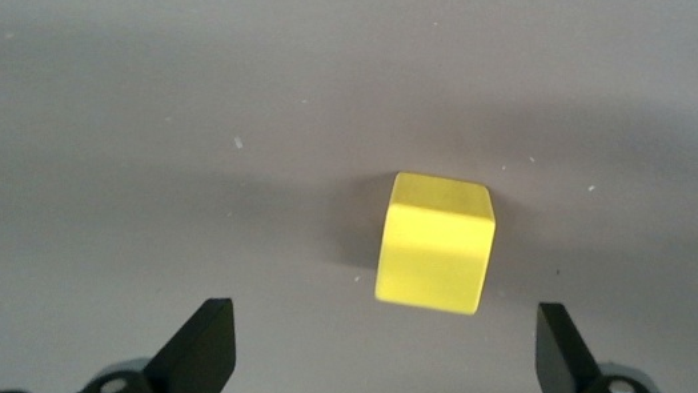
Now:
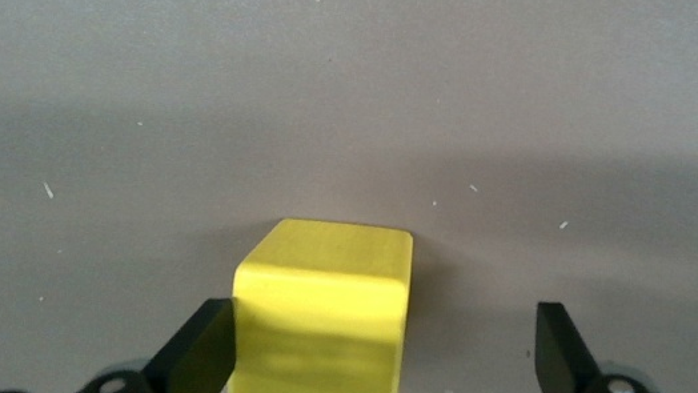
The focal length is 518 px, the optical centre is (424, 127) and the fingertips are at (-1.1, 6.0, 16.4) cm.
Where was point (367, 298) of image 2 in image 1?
[470, 230]
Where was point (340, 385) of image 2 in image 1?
[446, 281]
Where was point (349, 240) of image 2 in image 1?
[450, 190]
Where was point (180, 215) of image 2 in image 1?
[329, 165]
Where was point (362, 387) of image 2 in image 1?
[460, 283]
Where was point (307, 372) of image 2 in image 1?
[426, 272]
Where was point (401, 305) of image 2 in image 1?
[490, 235]
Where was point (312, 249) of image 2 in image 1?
[430, 196]
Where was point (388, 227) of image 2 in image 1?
[471, 182]
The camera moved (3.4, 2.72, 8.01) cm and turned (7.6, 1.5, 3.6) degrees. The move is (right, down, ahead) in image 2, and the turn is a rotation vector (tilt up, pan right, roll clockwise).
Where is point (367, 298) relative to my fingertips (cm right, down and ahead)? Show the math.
Match in image 1: (470, 230)
Lens distortion: small
Corrected for the turn = (470, 230) rotated by (-7.6, -1.5, -3.6) degrees = (467, 301)
Shift in x = 467 - 367 = 100 px
Pixels from centre = 467 - 424 = 43 px
Depth = (focal length × move right - pixels from centre × move ahead) / shift = (518 × 3.4 - 43 × 8.01) / 100 = (1761.2 - 344.43) / 100 = 1416.77 / 100 = 14.2 cm
Right of the camera = (x - centre x) × depth / focal length = (367 - 424) × 14.2 / 518 = -1.6 cm
Down from the camera = (y - centre y) × depth / focal length = (298 - 127) × 14.2 / 518 = 4.7 cm
Offset = (right, down, depth) - fingertips = (-1.6, 4.7, 14.2) - (-1.1, 6.0, 16.4) = (-0.5, -1.3, -2.2) cm
Between the fingers? maybe
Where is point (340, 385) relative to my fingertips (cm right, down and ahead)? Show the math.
Match in image 1: (446, 281)
Lens distortion: small
Corrected for the turn = (446, 281) rotated by (-7.6, -1.5, -3.6) degrees = (446, 358)
Shift in x = 446 - 340 = 106 px
Pixels from centre = 446 - 424 = 22 px
Depth = (focal length × move right - pixels from centre × move ahead) / shift = (518 × 3.4 - 22 × 8.01) / 106 = (1761.2 - 176.22) / 106 = 1584.98 / 106 = 15.0 cm
Right of the camera = (x - centre x) × depth / focal length = (340 - 424) × 15.0 / 518 = -2.4 cm
Down from the camera = (y - centre y) × depth / focal length = (385 - 127) × 15.0 / 518 = 7.5 cm
Offset = (right, down, depth) - fingertips = (-2.4, 7.5, 15.0) - (-1.1, 6.0, 16.4) = (-1.3, 1.5, -1.4) cm
Between the fingers? maybe
